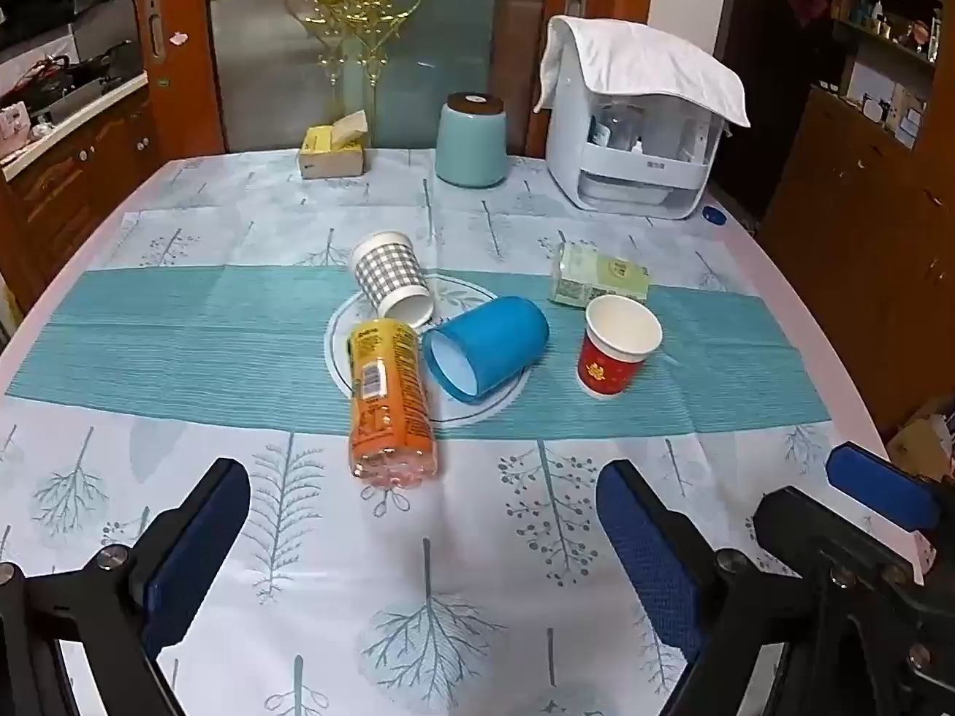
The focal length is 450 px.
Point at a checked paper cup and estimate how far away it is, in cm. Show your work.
Pixel: (391, 277)
Endpoints: (364, 295), (421, 271)
Span in pixels = sqrt((421 - 364)^2 + (295 - 271)^2) = 62 px
True span ≈ 5.9 cm
Depth = focal length * true span / span in pixels = 450 * 5.9 / 62 = 42.8 cm
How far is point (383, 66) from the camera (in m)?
0.698
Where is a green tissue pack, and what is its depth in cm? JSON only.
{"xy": [603, 275], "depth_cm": 43.7}
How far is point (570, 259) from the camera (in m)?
0.443
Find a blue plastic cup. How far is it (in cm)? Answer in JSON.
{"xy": [486, 351], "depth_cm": 35.9}
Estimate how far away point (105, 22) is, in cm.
138.9
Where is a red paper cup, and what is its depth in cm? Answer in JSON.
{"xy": [617, 345], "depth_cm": 33.7}
